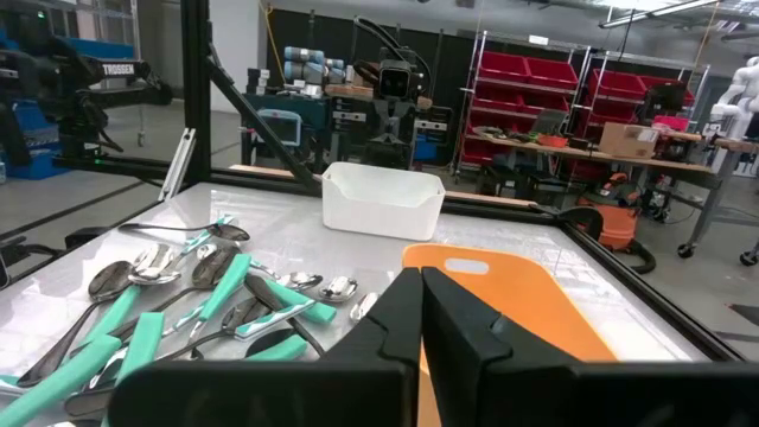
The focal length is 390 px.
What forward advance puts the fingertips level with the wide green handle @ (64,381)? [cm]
9.9 centimeters along the approach axis.
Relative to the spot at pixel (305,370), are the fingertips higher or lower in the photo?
In the photo, the fingertips appear higher than the spot at pixel (305,370).
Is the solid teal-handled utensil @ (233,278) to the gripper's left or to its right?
Left, no doubt.
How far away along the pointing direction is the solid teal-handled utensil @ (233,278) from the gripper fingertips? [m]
I'd say 0.254 meters.
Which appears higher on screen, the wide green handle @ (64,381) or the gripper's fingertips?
The gripper's fingertips are higher in the photo.
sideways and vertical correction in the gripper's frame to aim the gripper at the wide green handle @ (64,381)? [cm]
The alignment correction needed for the wide green handle @ (64,381) in gripper coordinates is 21.8 centimeters to the left and 13.3 centimeters down.
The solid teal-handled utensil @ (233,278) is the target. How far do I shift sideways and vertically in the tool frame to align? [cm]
It's 16.4 centimeters to the left and 14.5 centimeters down in the gripper's frame.
